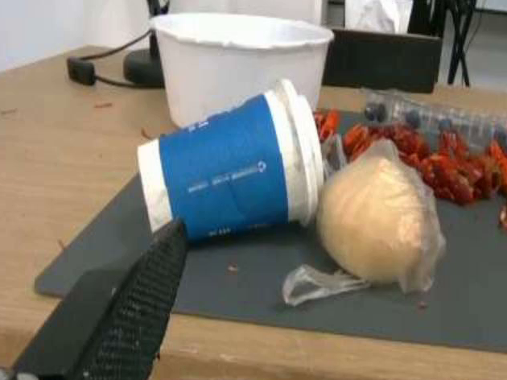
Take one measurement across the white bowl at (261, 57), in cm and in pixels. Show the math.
Real span ≈ 18.7 cm
Opposite edges: (164, 72), (327, 47)
Apparent span = √((327 − 164)² + (72 − 47)²) = 165 px
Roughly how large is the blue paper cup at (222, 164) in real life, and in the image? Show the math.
Real span ≈ 12.6 cm
Opposite edges: (141, 179), (320, 147)
Apparent span = √((320 − 141)² + (179 − 147)²) = 182 px
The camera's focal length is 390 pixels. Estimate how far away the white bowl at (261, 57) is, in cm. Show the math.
Depth = focal length × real span ÷ apparent span = 390 × 18.7 ÷ 165 = 44.2 cm
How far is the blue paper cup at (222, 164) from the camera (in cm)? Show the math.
Depth = focal length × real span ÷ apparent span = 390 × 12.6 ÷ 182 = 27.0 cm
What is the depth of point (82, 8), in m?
0.815
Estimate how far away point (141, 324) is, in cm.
8.9
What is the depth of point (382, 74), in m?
0.720
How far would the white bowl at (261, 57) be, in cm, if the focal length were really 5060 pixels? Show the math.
Depth = focal length × real span ÷ apparent span = 5060 × 18.7 ÷ 165 = 573.5 cm
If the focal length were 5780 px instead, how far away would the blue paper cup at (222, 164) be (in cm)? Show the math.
Depth = focal length × real span ÷ apparent span = 5780 × 12.6 ÷ 182 = 400.2 cm
